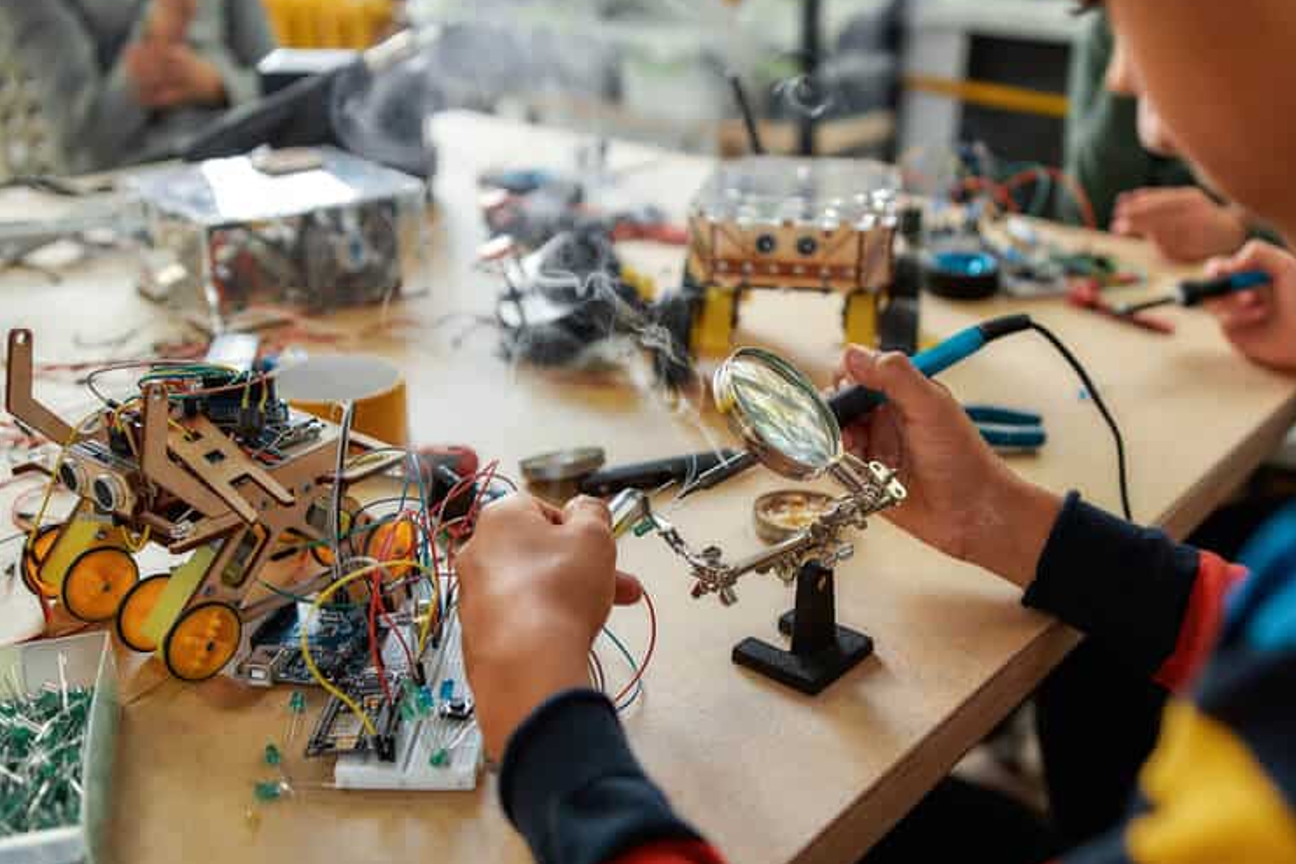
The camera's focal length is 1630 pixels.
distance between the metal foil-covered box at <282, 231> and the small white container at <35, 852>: 56.8 centimetres
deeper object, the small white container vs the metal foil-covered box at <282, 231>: the metal foil-covered box
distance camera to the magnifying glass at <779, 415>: 71.3 centimetres
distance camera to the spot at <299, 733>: 64.8 centimetres
